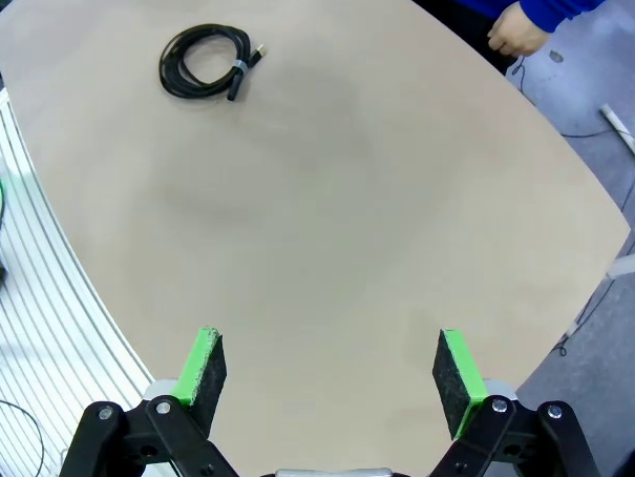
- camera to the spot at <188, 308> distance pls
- Maybe 40.6 cm.
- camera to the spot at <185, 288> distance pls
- Maybe 41.1 cm.
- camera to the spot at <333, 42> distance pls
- Maybe 47.4 cm.
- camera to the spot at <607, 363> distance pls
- Maybe 116.7 cm.
